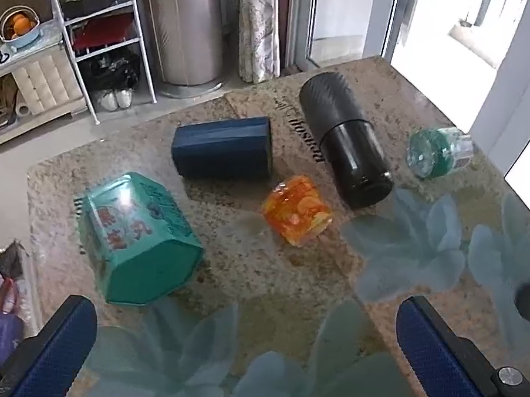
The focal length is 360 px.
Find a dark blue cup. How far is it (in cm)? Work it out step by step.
Location: (222, 156)
Endpoints: (171, 153), (272, 148)
Apparent size = √((272 − 171)² + (153 − 148)²) = 101 px
True size ≈ 12.0 cm
Distance from the camera = focal length × true size ÷ apparent size = 360 × 12.0 ÷ 101 = 42.8 cm
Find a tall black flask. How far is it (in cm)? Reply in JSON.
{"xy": [345, 147], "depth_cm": 40.3}
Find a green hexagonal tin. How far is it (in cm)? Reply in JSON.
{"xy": [137, 238], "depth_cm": 29.4}
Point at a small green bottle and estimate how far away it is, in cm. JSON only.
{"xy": [439, 153], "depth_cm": 40.8}
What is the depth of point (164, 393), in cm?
30.4
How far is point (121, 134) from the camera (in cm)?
50.5
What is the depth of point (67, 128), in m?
1.585
